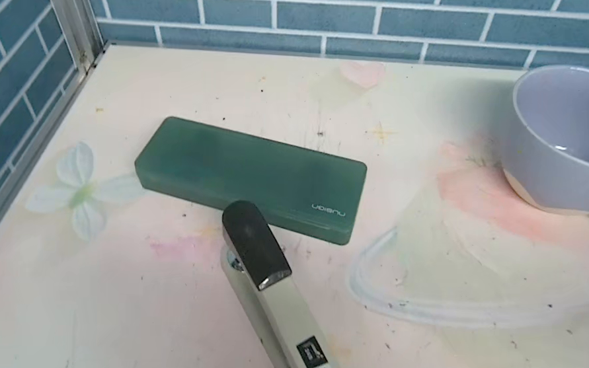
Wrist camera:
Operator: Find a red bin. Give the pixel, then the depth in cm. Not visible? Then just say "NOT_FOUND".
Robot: NOT_FOUND
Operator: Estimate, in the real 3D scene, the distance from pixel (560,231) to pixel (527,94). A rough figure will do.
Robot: I'd say 11 cm.
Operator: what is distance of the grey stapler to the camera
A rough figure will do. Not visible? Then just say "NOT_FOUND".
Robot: Depth: 28 cm.
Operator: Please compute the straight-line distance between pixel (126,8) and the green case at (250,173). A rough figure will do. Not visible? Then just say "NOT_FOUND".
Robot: Roughly 31 cm.
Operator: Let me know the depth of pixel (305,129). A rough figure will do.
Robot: Roughly 45 cm from the viewpoint.
